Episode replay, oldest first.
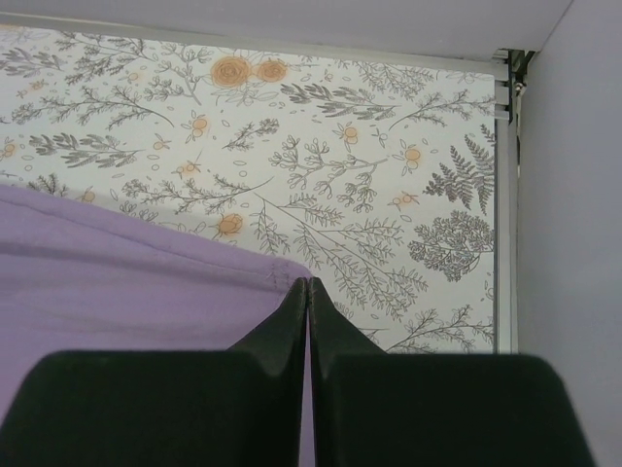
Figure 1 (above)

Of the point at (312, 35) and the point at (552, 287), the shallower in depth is the point at (552, 287).
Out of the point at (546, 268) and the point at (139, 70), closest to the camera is the point at (546, 268).
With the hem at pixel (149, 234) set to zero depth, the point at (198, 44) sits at 101 mm.
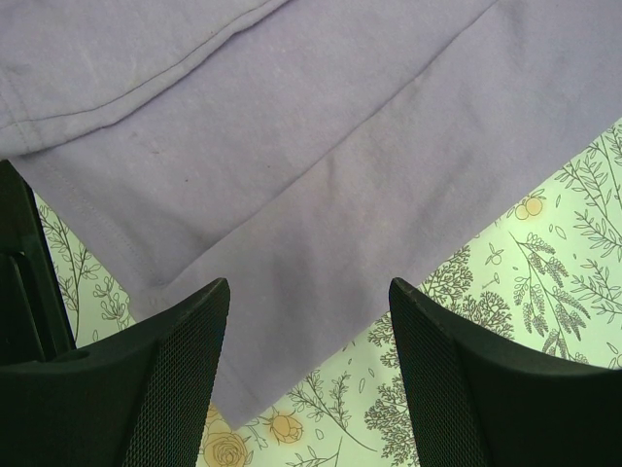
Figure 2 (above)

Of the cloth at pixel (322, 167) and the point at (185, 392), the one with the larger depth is the cloth at pixel (322, 167).
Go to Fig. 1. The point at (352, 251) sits 301 mm from the camera.
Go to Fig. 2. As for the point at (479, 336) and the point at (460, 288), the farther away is the point at (460, 288).
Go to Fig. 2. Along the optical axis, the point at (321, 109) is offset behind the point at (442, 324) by 117 mm.
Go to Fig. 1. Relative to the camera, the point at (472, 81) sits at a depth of 357 mm.
